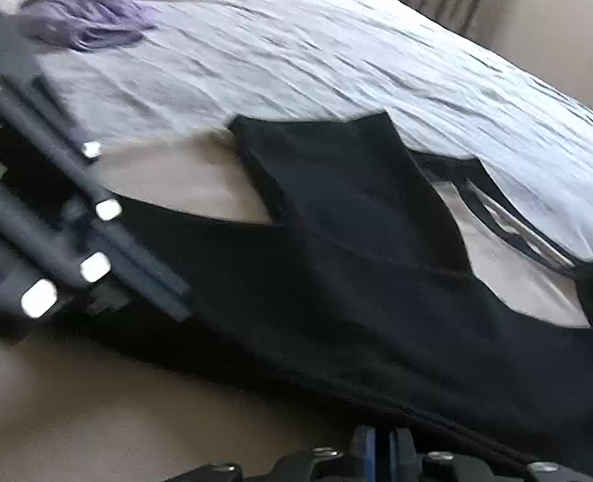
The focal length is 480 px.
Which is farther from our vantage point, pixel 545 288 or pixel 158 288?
pixel 545 288

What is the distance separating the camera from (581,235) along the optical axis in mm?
402

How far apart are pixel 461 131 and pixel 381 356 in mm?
422

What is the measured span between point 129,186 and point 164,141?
0.055 meters

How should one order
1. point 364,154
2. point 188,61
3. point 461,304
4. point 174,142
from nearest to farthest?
point 461,304 < point 174,142 < point 364,154 < point 188,61

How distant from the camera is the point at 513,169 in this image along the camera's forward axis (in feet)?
1.592

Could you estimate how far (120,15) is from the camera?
51.6 cm

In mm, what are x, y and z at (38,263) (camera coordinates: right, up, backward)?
(-68, -3, -112)

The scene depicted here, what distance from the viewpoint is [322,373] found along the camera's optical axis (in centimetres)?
17.5

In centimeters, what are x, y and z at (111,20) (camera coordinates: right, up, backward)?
(-22.9, 26.7, -49.7)

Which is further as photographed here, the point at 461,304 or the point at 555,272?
the point at 555,272

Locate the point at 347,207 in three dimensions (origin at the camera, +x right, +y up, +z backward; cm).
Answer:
(3.1, 2.0, -29.1)

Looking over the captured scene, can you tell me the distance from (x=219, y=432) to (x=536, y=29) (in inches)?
103.24

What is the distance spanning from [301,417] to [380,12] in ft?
4.488

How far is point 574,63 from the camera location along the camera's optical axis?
2.032 metres

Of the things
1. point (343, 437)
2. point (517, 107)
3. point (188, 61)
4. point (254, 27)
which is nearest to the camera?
point (343, 437)

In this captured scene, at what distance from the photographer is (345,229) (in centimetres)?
26.8

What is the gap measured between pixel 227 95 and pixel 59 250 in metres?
0.329

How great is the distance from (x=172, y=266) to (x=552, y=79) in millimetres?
2520

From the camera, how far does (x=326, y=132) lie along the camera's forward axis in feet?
1.189

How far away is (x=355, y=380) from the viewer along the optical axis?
177 millimetres

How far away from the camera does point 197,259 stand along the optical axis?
22.0 centimetres

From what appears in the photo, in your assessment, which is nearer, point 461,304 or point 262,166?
point 461,304
